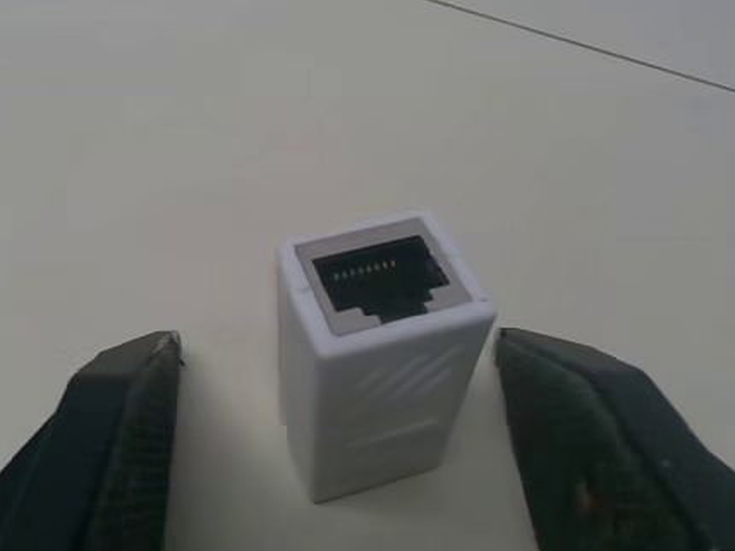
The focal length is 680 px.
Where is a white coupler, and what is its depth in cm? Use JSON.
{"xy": [382, 347], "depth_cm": 7.7}
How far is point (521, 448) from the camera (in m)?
0.092
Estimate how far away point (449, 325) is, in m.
0.077
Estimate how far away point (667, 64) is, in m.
0.155
